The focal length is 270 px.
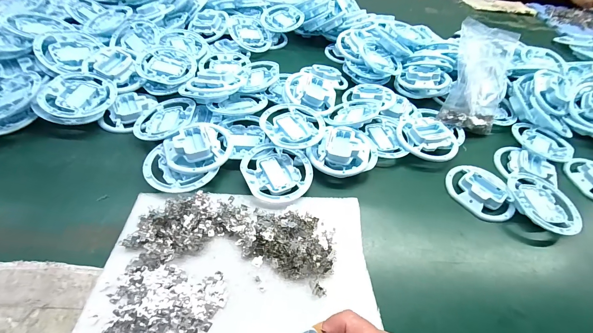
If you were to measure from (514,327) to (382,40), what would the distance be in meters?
0.557

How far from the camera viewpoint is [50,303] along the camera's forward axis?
0.945ft

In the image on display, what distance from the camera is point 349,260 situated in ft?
1.108

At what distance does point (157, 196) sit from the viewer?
368 millimetres

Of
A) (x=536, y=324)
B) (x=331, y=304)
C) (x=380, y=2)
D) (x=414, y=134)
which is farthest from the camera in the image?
(x=380, y=2)

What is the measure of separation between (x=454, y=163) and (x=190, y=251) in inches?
17.51

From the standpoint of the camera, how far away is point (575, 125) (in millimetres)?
567

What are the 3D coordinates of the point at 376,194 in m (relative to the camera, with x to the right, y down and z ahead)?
(0.127, 0.045, 0.430)

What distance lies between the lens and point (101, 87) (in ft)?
1.574

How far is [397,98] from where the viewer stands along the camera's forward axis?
1.833ft

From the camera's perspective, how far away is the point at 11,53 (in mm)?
507

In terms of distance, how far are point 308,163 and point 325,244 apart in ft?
0.434

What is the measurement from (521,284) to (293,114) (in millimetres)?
405

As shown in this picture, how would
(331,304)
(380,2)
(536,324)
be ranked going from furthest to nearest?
(380,2)
(536,324)
(331,304)

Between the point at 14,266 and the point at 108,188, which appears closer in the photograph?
the point at 14,266

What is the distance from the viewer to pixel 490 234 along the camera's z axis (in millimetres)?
395

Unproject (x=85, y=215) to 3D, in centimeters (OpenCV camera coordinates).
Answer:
(-27.8, 6.4, 35.7)

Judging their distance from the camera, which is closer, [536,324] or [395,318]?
[395,318]

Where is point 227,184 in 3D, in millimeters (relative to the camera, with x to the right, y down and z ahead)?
(-105, 28, 408)

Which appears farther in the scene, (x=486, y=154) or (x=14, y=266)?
(x=486, y=154)

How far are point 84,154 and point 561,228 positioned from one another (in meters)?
0.714

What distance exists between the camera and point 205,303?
0.291m

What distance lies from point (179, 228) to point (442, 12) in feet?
3.584
